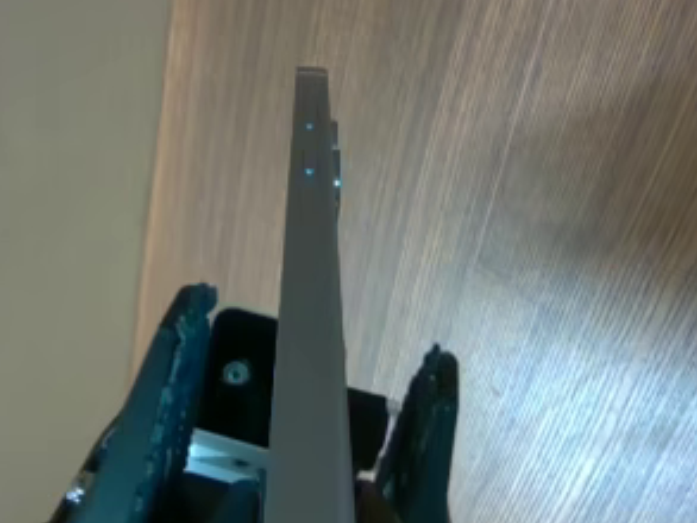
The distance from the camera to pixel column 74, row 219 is 57.0 centimetres.
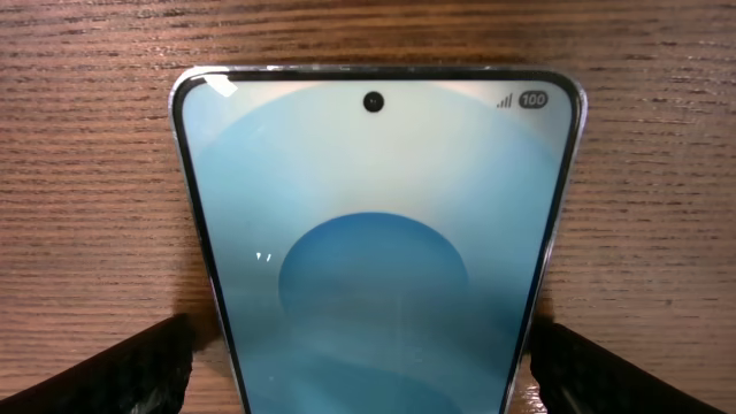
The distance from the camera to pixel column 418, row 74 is 6.9 centimetres.
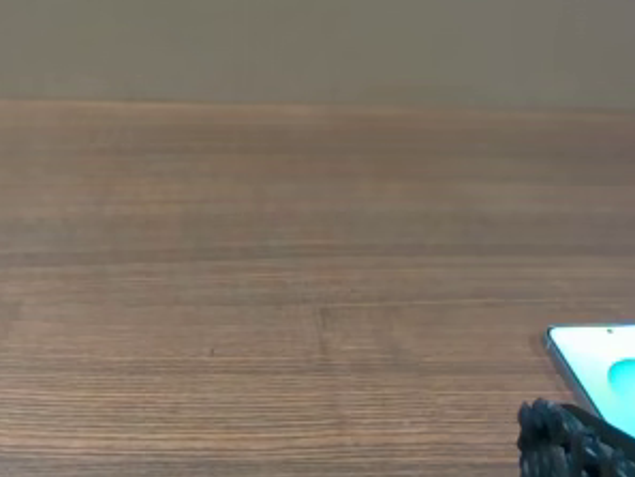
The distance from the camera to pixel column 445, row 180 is 54.1 centimetres.
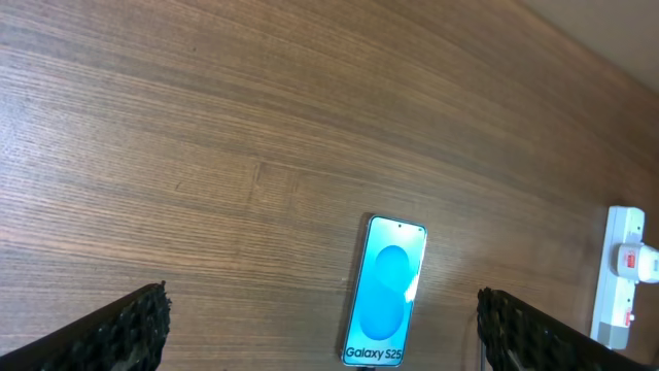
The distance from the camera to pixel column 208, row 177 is 27.7 centimetres.
